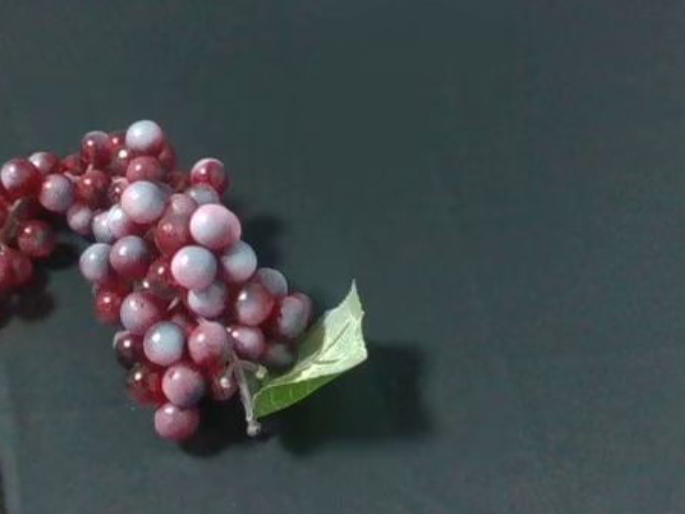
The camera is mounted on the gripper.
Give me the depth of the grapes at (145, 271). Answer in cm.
Its depth is about 40.7 cm.

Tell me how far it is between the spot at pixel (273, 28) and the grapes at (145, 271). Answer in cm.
roughly 24.3 cm

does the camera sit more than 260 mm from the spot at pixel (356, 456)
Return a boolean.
True

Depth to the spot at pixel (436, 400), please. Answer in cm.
The depth is 41.7 cm.

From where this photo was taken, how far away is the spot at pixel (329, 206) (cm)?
About 49.5 cm from the camera.

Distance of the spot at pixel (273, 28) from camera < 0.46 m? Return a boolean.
False

